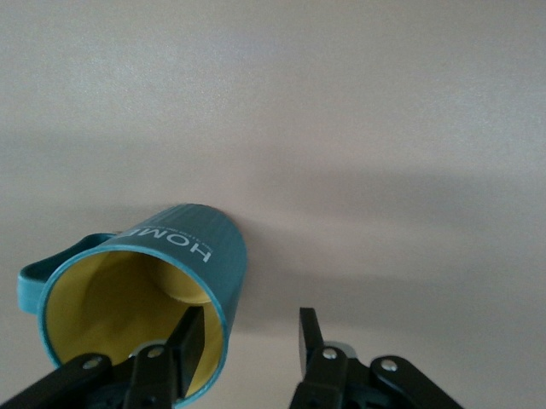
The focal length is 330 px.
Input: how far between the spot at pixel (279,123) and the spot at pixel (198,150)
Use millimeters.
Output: Approximately 56 mm
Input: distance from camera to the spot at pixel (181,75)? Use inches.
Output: Approximately 8.1 in
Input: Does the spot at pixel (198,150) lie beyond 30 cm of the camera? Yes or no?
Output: No
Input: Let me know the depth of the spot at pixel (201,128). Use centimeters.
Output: Approximately 21.3 cm
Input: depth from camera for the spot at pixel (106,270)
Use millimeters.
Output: Approximately 188 mm
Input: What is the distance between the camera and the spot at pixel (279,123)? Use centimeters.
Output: Approximately 21.0 cm
